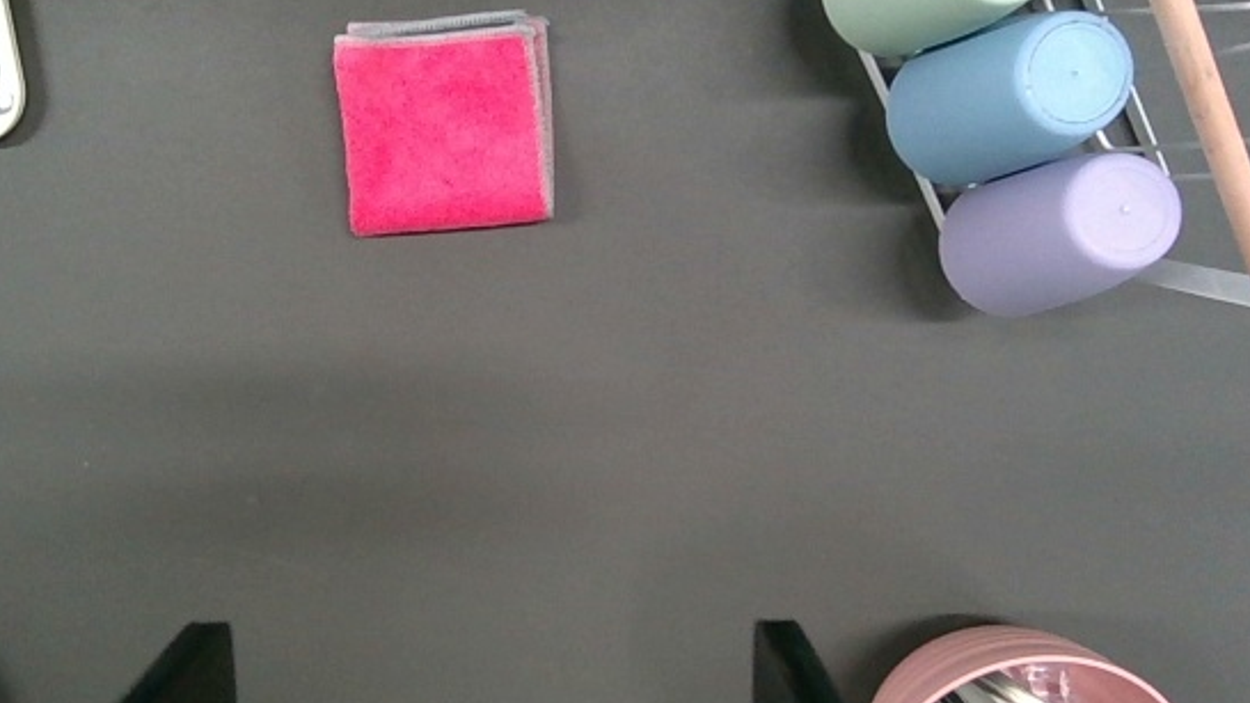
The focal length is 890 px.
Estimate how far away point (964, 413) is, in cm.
56.6
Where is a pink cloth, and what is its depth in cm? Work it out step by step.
Pixel: (445, 101)
Opposite edges: (438, 21), (456, 228)
Apparent size = √((456 − 438)² + (228 − 21)²) = 208 px
True size ≈ 12.0 cm
Distance from the camera = focal length × true size / apparent size = 890 × 12.0 / 208 = 51.3 cm
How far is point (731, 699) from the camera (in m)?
0.61
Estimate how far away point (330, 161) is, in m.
0.54
